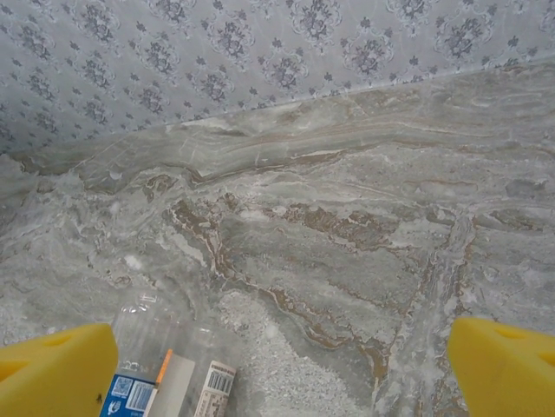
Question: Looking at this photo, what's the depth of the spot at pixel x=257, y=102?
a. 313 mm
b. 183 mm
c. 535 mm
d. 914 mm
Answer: c. 535 mm

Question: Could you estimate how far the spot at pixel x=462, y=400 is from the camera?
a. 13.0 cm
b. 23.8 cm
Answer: b. 23.8 cm

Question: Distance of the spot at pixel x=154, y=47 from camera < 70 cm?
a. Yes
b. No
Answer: a. Yes

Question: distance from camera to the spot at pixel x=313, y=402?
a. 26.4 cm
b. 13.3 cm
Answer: a. 26.4 cm

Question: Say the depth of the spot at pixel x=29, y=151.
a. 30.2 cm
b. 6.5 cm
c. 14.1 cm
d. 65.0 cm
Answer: d. 65.0 cm

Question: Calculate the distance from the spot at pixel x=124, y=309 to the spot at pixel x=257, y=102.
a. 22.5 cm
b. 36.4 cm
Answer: b. 36.4 cm

